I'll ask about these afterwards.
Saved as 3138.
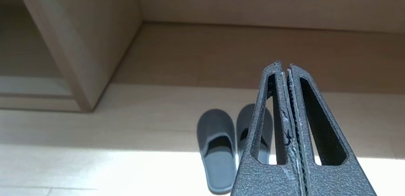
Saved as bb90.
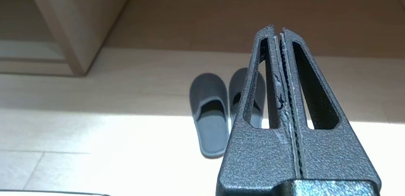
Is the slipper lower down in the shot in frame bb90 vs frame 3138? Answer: No
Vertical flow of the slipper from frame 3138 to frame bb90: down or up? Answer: Up
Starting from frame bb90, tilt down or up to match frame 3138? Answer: Up
